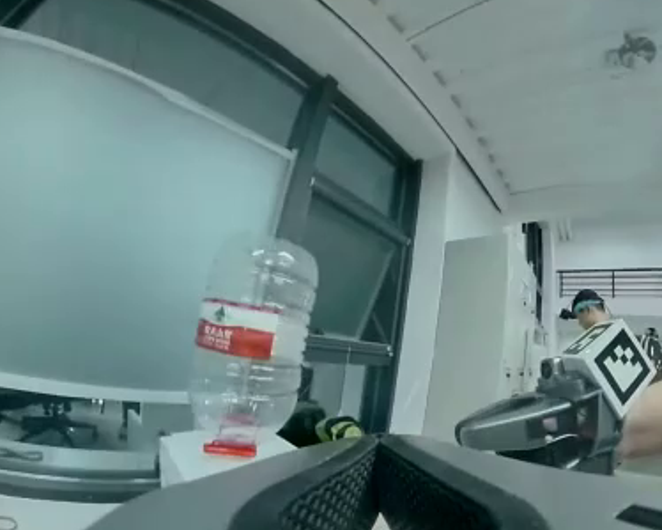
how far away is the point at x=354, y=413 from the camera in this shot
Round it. 163 centimeters
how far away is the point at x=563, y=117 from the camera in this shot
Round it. 138 centimeters
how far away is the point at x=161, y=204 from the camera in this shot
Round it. 98 centimeters
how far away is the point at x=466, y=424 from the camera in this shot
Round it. 19 centimeters
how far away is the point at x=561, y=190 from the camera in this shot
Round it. 196 centimeters
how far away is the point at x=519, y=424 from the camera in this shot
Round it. 16 centimeters
